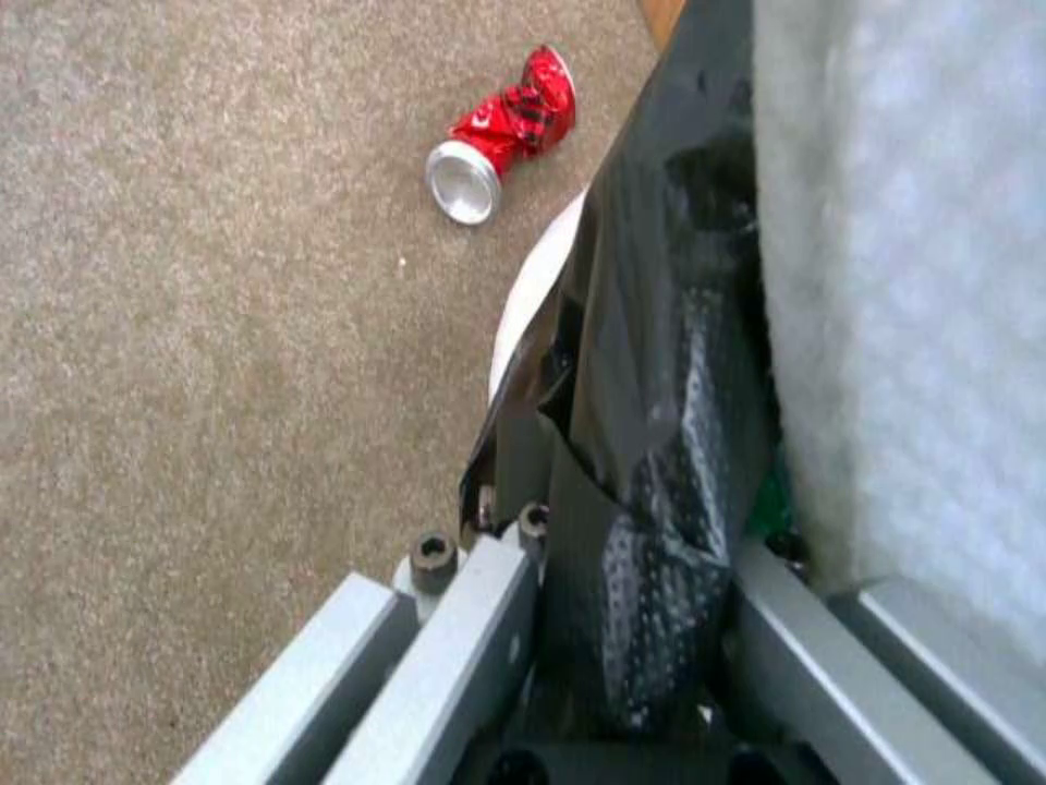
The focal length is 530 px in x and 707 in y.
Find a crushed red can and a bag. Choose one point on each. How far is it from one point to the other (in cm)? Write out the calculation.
Crushed red can: at (501, 137), depth ≈ 38.3 cm
Bag: at (653, 436), depth ≈ 7.2 cm
Difference across the image ≈ 14.5 cm
Depth difference = 38.3 - 7.2 = 31.1 cm
Total distance = sqrt(difference across the image^2 + depth difference^2) = sqrt(14.5^2 + 31.1^2) = 34.3 cm
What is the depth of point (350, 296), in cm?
36.3
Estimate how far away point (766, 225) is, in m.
0.069
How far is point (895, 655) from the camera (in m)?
0.073
